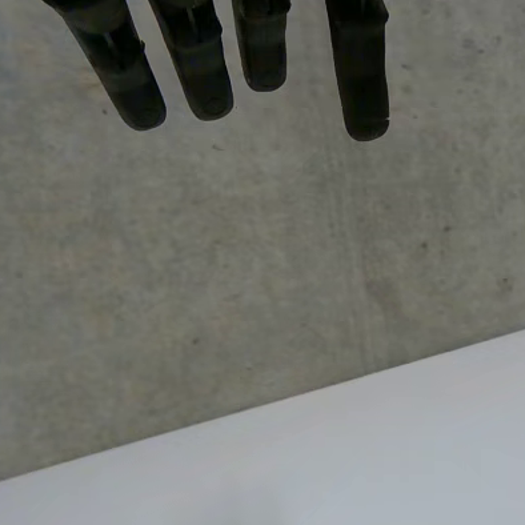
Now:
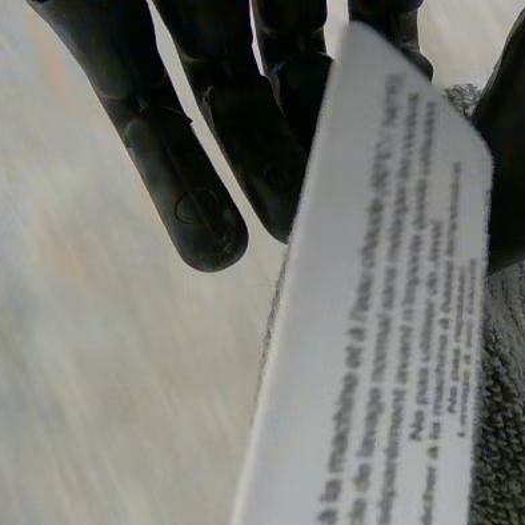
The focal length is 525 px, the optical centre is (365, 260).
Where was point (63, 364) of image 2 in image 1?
out of view
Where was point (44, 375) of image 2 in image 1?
out of view
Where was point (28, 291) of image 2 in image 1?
out of view
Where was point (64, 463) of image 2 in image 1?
out of view
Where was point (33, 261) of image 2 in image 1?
out of view
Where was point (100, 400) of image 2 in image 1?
out of view
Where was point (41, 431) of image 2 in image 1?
out of view
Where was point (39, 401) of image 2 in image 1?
out of view
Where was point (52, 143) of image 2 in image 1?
out of view
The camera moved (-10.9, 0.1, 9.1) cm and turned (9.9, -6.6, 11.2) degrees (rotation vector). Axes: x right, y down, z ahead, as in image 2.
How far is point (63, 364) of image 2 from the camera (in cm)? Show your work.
Same point in image 1: out of view, so can't triangulate
Depth by eye ≈ 47.7 cm
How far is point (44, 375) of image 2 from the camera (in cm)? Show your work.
Same point in image 1: out of view, so can't triangulate
Depth by eye ≈ 47.3 cm
